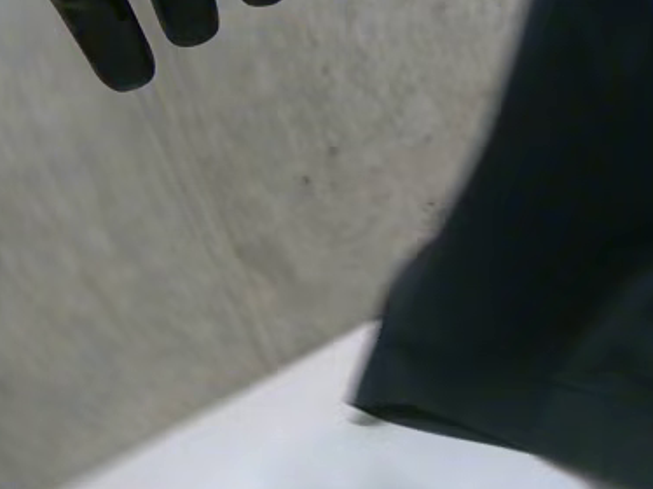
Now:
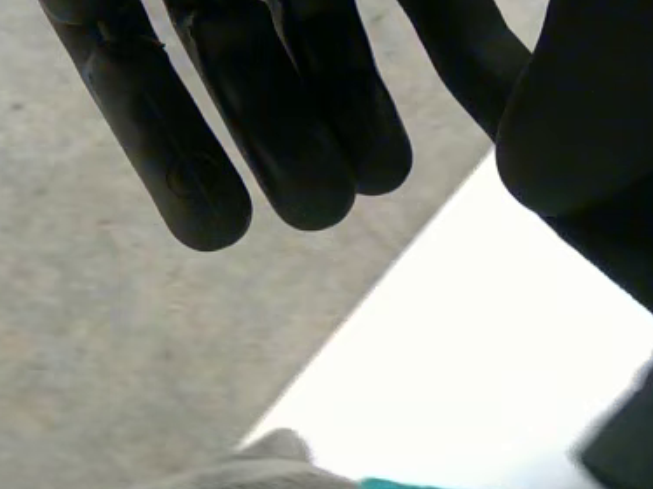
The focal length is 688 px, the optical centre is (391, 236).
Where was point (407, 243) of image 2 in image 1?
[287, 364]
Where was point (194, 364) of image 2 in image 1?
[27, 407]
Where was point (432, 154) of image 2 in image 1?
[341, 288]
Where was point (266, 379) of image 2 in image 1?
[93, 449]
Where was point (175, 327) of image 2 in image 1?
[24, 363]
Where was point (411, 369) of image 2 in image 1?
[214, 478]
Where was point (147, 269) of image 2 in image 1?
[21, 298]
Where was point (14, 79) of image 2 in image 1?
out of view
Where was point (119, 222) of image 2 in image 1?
[14, 244]
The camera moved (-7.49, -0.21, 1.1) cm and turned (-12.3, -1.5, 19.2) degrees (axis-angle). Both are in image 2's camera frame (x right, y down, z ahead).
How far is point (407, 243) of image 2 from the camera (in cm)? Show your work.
Same point in image 1: (287, 364)
Lens distortion: small
With the camera's turn undone = (287, 364) rotated by (12.3, 1.5, -19.2) degrees = (330, 241)
Shift in x = 330 - 407 = -77 px
Pixels from centre = 330 - 391 = -61 px
Depth = (focal length × move right - pixels from centre × move ahead) / shift = (688 × (-7.49) - (-61) × 1.1) / (-77) = (-5153.12 - (-67.1)) / (-77) = -5086.02 / (-77) = 66.1 cm
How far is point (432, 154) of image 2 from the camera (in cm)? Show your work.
Same point in image 1: (341, 288)
Lens distortion: small
With the camera's turn undone = (341, 288) rotated by (12.3, 1.5, -19.2) degrees = (354, 153)
Shift in x = 354 - 432 = -78 px
Pixels from centre = 354 - 391 = -37 px
Depth = (focal length × move right - pixels from centre × move ahead) / shift = (688 × (-7.49) - (-37) × 1.1) / (-78) = (-5153.12 - (-40.7)) / (-78) = -5112.42 / (-78) = 65.5 cm
